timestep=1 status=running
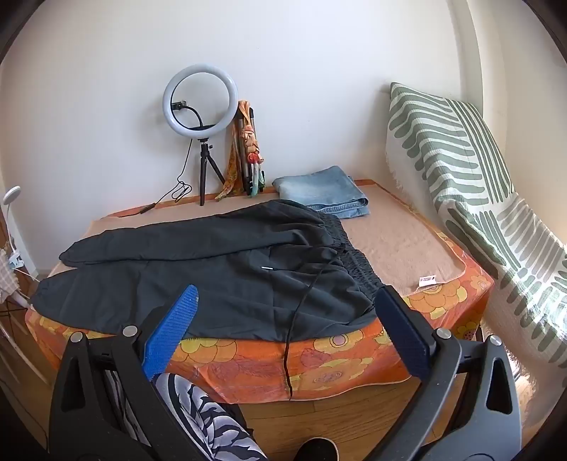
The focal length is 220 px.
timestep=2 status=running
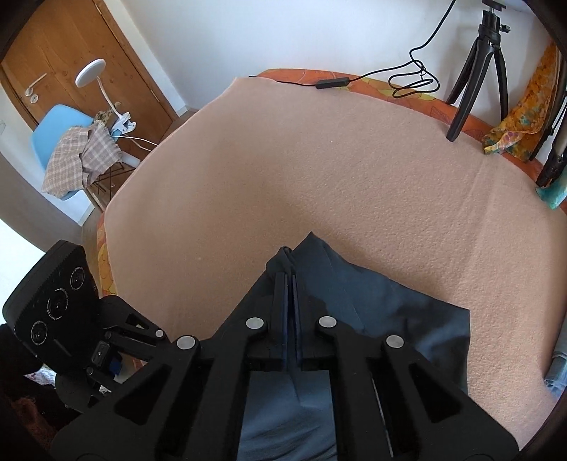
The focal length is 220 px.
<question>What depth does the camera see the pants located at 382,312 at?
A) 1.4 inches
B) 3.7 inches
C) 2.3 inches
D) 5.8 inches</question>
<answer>D)</answer>
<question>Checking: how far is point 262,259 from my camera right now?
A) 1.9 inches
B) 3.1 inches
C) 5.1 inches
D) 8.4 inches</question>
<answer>D)</answer>
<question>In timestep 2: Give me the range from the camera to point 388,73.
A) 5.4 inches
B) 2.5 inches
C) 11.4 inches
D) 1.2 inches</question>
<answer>C)</answer>
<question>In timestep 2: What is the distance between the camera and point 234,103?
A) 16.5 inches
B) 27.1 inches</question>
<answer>A)</answer>
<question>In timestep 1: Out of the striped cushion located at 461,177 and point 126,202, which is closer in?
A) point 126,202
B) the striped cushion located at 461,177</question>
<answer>B)</answer>
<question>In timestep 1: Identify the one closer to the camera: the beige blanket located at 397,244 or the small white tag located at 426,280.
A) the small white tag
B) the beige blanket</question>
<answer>A)</answer>
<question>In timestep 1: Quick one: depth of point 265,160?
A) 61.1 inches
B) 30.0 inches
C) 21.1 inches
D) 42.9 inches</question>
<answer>B)</answer>
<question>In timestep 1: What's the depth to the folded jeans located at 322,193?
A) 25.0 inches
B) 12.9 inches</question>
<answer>A)</answer>
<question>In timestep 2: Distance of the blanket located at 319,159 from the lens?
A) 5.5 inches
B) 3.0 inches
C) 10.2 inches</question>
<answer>C)</answer>
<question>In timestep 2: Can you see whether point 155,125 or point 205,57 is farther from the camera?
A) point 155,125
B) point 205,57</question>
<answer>A)</answer>
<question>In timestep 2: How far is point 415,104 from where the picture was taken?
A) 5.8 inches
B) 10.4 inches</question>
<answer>B)</answer>
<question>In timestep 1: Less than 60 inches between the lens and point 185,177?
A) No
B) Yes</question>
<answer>B)</answer>
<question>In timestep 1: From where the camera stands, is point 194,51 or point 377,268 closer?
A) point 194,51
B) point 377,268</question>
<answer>B)</answer>
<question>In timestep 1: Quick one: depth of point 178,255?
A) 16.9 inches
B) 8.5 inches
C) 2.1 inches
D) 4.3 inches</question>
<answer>A)</answer>
